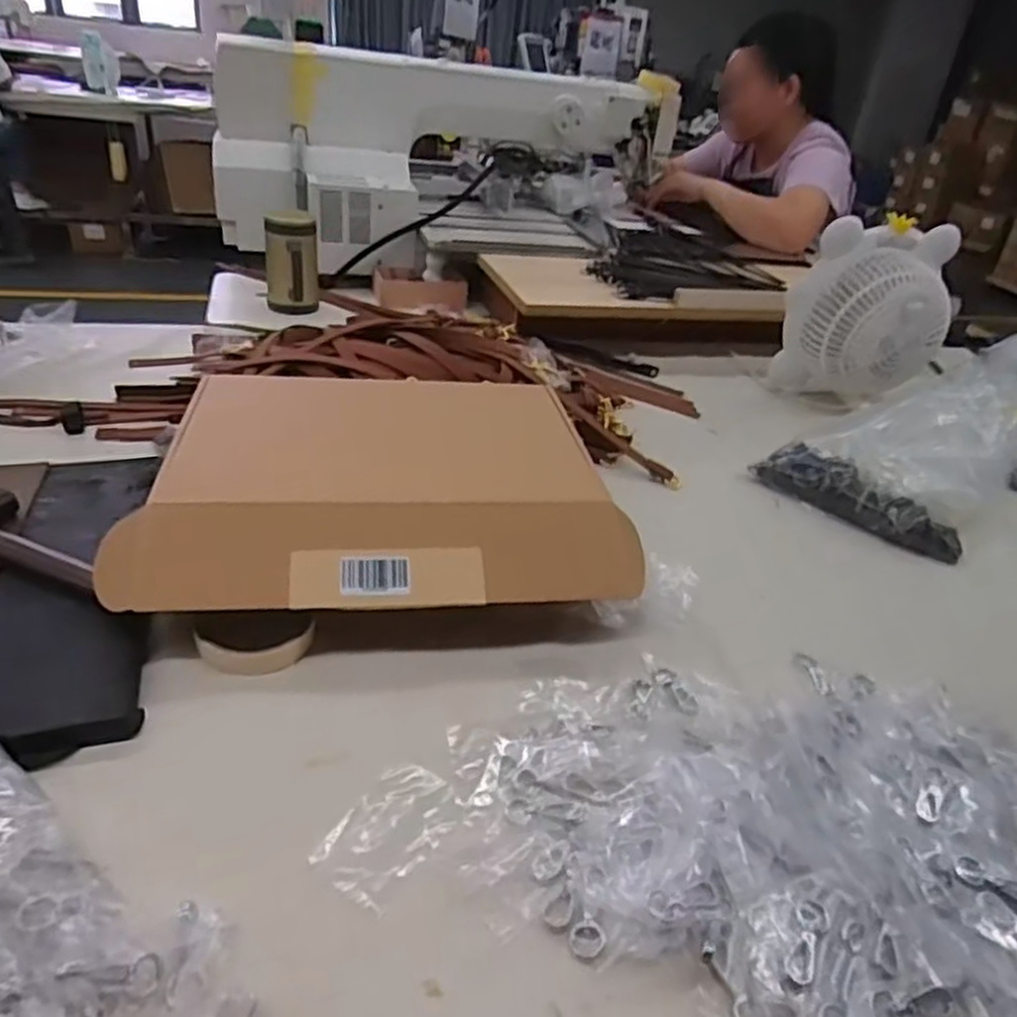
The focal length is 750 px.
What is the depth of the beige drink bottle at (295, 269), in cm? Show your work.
Edge pixels: (290, 211), (294, 315)
Physical span ≈ 17.5 cm
Apparent span = √((294 - 290)² + (315 - 211)²) = 104 px
Distance = focal length · physical span / apparent span = 750 · 17.5 / 104 = 126.2 cm
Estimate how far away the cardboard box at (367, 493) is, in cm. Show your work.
Edge pixels: (98, 548), (644, 552)
Physical span ≈ 46.6 cm
Apparent span = √((644 - 98)² + (552 - 548)²) = 546 px
Distance = focal length · physical span / apparent span = 750 · 46.6 / 546 = 64.0 cm
